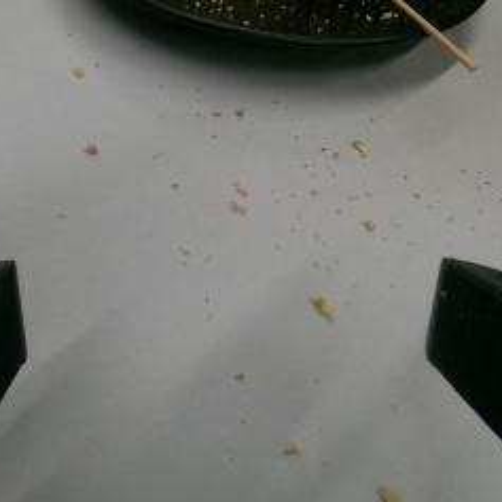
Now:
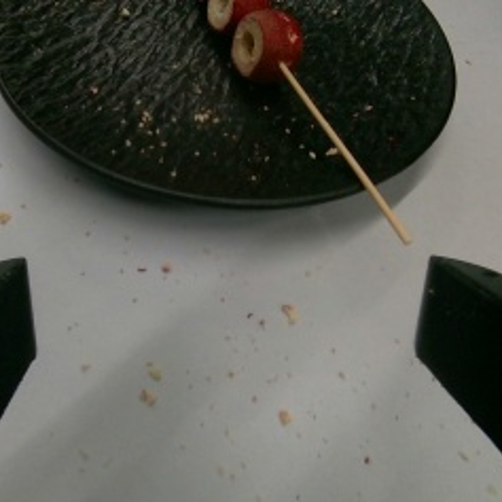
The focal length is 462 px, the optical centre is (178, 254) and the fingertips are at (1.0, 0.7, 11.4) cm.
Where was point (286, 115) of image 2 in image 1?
out of view
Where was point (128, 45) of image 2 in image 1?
out of view
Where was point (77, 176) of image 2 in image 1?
[148, 41]
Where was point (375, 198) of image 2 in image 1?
[440, 39]
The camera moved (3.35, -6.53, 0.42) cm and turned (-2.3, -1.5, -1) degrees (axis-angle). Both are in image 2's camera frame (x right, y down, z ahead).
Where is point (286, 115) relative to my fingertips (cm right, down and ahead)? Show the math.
Same point in image 1: out of view, so can't triangulate
Depth by eye ≈ 19.7 cm
Right of the camera = (x − centre x) × depth / focal length = (286 − 178) × 19.7 / 462 = 4.6 cm
Down from the camera = (y − centre y) × depth / focal length = (115 − 254) × 19.7 / 462 = -5.9 cm
Offset = (right, down, depth) − fingertips = (4.6, -5.9, 19.7) − (1.0, 0.7, 11.4) = (3.6, -6.6, 8.3) cm
Is that point where the fingertips would close? no
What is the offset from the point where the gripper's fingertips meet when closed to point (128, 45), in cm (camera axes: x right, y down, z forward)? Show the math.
Same point in image 1: out of view, so can't triangulate
Depth by eye ≈ 21.4 cm
Right of the camera = (x − centre x) × depth / focal length = (128 − 178) × 21.4 / 462 = -2.3 cm
Down from the camera = (y − centre y) × depth / focal length = (45 − 254) × 21.4 / 462 = -9.7 cm
Offset = (right, down, depth) − fingertips = (-2.3, -9.7, 21.4) − (1.0, 0.7, 11.4) = (-3.3, -10.4, 10.0) cm
Is that point where the fingertips would close? no
